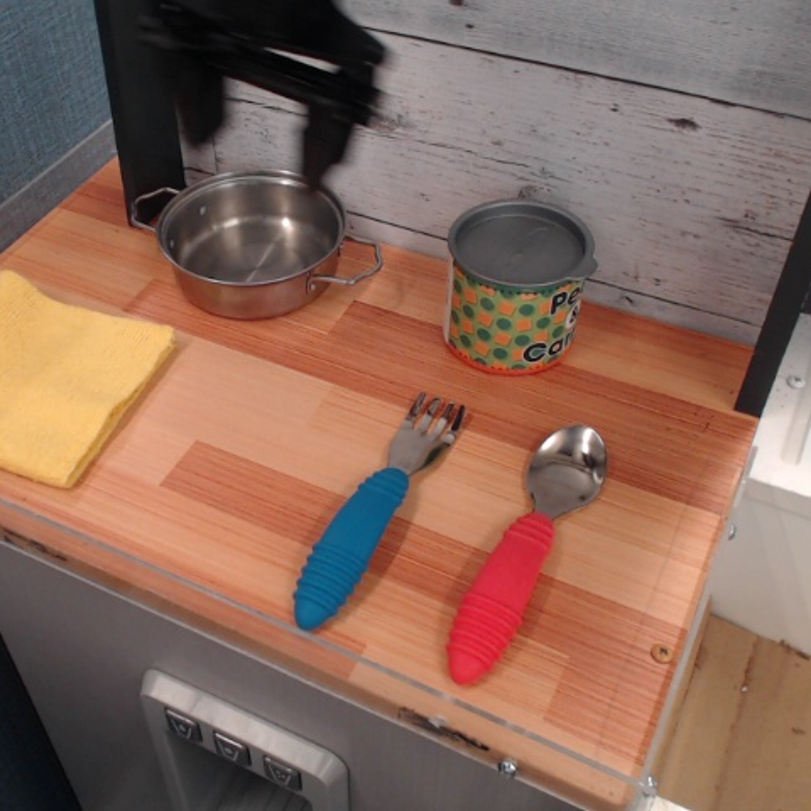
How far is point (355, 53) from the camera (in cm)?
36.2
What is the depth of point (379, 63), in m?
0.361
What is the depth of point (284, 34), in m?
0.367
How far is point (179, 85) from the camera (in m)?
0.401
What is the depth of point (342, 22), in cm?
37.2
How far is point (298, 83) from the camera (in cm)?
38.3
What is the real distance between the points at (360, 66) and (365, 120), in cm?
2.3
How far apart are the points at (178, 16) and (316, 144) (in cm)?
7.3
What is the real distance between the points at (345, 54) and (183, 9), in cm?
6.6
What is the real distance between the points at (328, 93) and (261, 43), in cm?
3.0
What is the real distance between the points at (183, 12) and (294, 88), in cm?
5.3
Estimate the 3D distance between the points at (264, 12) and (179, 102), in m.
0.065
